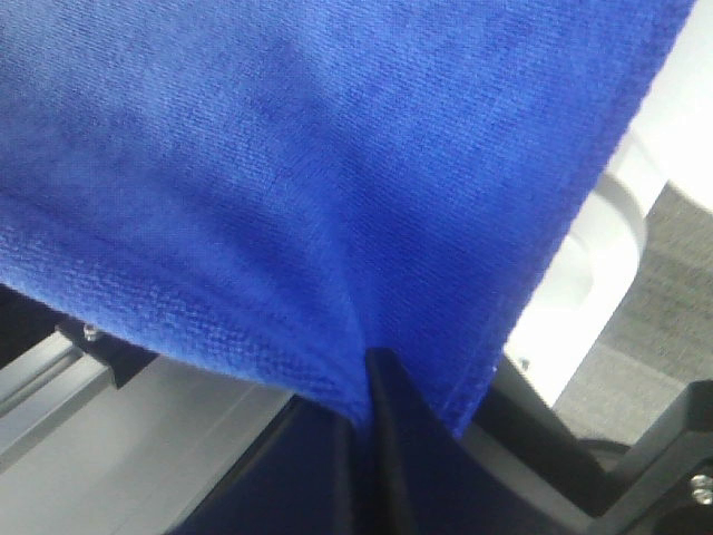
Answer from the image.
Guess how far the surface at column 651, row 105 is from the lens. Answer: Approx. 18 cm
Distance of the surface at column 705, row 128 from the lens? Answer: Approx. 17 cm
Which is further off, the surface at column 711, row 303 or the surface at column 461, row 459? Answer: The surface at column 711, row 303
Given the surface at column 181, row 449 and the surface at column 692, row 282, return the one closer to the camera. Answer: The surface at column 181, row 449
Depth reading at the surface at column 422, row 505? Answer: Approx. 7 cm
